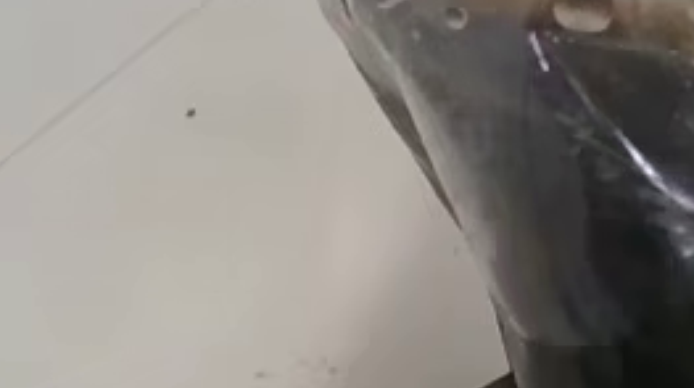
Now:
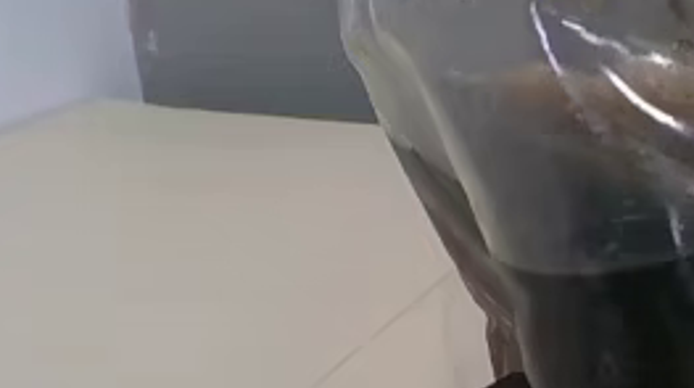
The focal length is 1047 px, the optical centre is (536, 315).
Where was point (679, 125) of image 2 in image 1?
moved
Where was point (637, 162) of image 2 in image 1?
moved
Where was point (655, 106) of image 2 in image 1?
moved
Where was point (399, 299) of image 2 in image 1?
out of view
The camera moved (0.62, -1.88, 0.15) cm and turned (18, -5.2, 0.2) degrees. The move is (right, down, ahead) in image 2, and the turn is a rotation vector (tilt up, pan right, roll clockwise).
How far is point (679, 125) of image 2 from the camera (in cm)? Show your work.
In image 1: it moved, so can't triangulate
Estimated depth ≈ 6.3 cm
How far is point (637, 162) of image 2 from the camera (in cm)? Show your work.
In image 1: it moved, so can't triangulate
Estimated depth ≈ 6.2 cm
